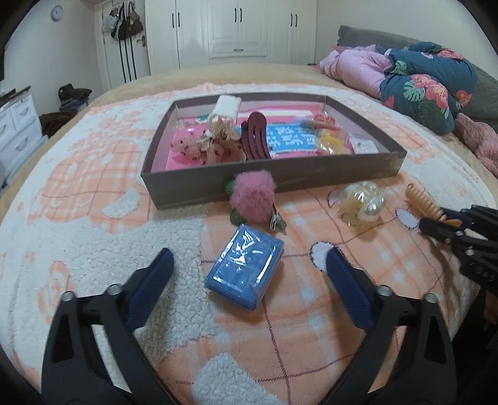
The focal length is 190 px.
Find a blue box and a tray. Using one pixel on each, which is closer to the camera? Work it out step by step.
Blue box: at (246, 268), depth ≈ 9.6 cm
Tray: at (311, 174), depth ≈ 16.9 cm
Depths: 9.6 < 16.9
Answer: blue box
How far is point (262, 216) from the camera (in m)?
0.14
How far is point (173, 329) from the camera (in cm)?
8.5
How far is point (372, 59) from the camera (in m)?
0.60
